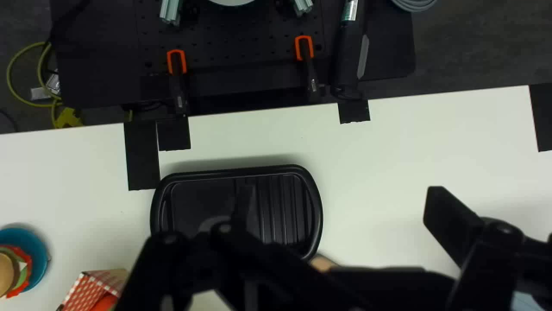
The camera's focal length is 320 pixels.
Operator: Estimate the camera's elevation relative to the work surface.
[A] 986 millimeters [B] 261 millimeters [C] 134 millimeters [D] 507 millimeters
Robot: D
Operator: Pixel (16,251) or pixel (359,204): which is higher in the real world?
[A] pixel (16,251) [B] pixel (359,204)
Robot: A
